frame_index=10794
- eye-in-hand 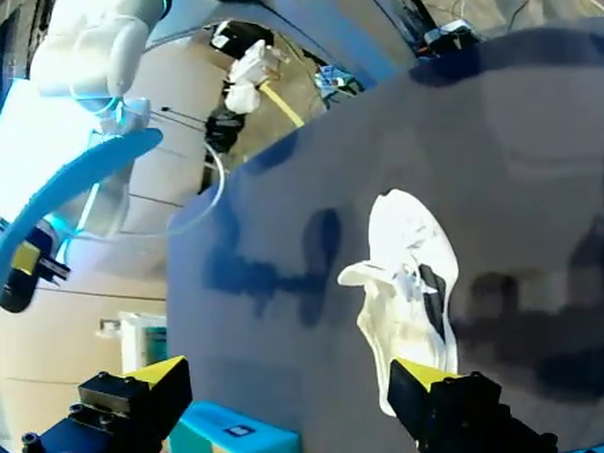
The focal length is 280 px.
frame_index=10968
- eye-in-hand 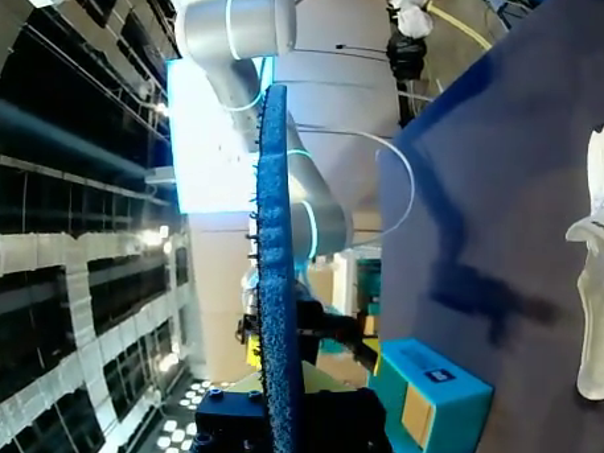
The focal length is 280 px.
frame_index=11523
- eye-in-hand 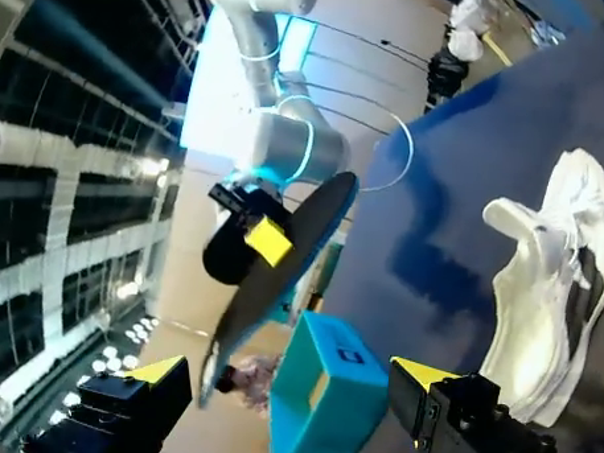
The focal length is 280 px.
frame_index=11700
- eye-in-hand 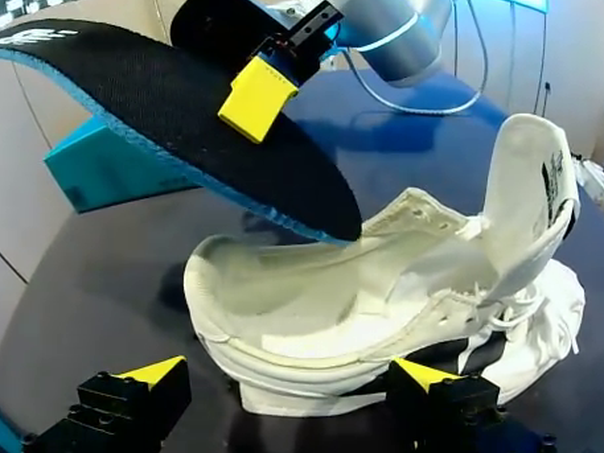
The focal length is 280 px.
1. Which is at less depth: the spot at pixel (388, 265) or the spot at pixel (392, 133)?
spot at pixel (388, 265)
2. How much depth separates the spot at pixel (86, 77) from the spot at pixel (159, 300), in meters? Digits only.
0.189
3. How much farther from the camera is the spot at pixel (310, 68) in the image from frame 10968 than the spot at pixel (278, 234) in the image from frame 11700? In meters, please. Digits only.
1.850
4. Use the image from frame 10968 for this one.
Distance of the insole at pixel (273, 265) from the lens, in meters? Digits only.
0.065
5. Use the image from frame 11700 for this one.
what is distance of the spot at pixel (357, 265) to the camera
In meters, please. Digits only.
0.153
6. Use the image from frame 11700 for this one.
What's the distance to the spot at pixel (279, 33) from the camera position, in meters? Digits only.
0.158
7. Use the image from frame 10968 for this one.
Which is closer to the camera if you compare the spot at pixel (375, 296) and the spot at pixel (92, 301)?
spot at pixel (375, 296)
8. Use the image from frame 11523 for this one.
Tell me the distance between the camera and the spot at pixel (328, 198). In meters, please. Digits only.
0.198
